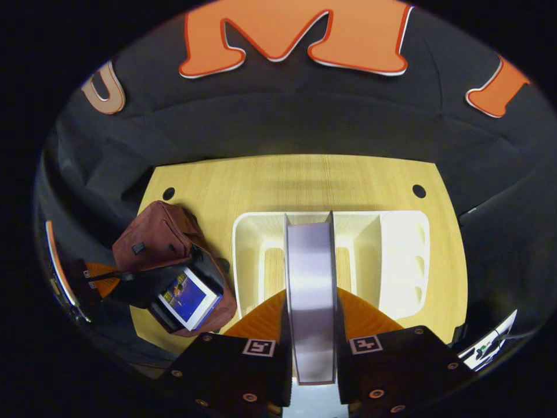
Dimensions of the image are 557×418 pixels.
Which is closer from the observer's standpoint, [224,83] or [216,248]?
[224,83]

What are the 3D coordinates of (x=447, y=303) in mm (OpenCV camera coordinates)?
(484, 321, 301)

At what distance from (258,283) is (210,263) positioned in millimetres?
126

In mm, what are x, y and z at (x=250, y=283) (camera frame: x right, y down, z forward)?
(-65, 179, 366)

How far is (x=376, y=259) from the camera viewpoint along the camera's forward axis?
283mm

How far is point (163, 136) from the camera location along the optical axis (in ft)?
1.337

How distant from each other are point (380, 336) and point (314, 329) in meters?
0.055

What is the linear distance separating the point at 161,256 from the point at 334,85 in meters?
0.555

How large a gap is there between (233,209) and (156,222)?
0.221 m

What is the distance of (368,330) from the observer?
6.8 cm

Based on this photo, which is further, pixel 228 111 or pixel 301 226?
pixel 228 111

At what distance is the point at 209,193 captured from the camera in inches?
21.41

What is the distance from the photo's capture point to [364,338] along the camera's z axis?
0.058 m

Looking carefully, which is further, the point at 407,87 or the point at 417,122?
the point at 417,122

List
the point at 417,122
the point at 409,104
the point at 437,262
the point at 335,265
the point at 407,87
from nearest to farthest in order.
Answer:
the point at 335,265 < the point at 407,87 < the point at 409,104 < the point at 417,122 < the point at 437,262

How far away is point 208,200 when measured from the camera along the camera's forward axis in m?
0.533

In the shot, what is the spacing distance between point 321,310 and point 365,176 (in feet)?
1.660

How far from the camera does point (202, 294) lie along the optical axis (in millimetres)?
356

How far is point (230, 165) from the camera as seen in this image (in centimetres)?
58.0

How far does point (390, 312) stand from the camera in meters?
0.223

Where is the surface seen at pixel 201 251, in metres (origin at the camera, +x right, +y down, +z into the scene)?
(-0.181, 0.109, 0.396)

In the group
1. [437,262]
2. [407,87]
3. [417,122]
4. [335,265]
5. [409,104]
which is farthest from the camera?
[437,262]

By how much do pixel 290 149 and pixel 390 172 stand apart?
1.087 ft
